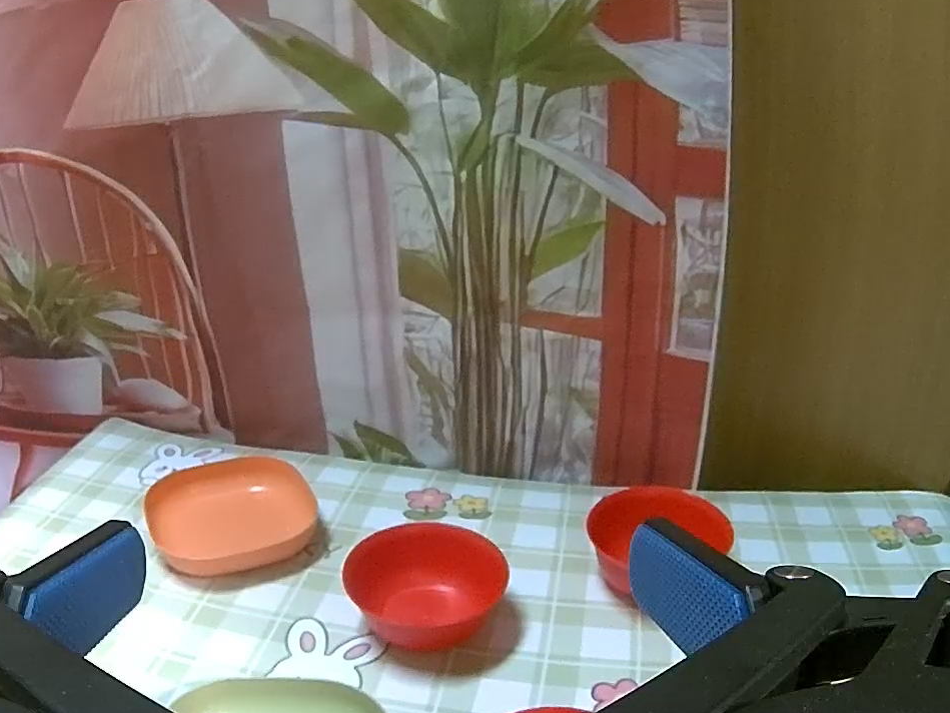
**Determine if the green checked cloth at (558, 646) sits right or left of the orange plate at (234, 515) in the picture.
A) left
B) right**
B)

**Is the green plate at (223, 709) on the right-hand or left-hand side of the green checked cloth at (558, 646) in this picture?
A) left
B) right**
A)

**Would the red bowl at (429, 583) be narrow enough to fit between fingers spread 2in apart?
A) No
B) Yes**
A)

